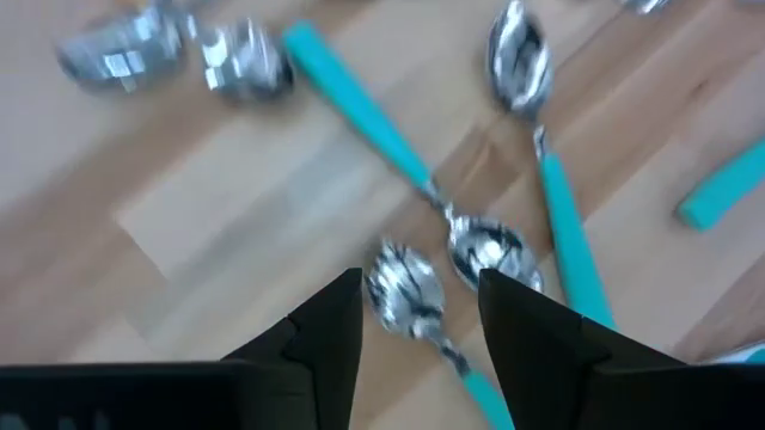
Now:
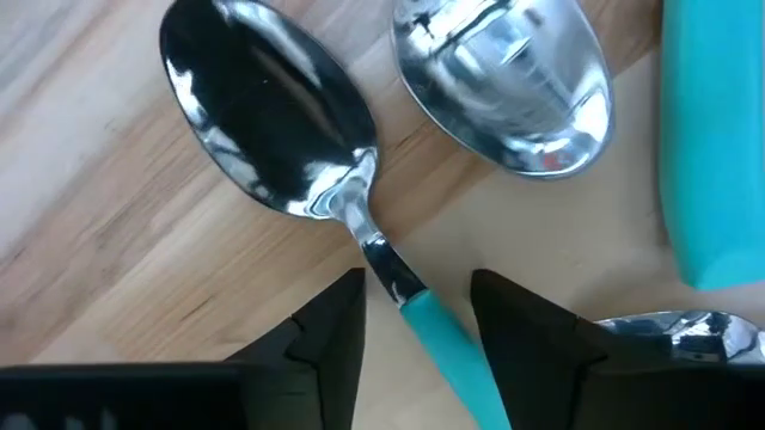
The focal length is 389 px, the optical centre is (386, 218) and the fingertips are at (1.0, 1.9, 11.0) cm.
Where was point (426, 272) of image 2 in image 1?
[474, 359]
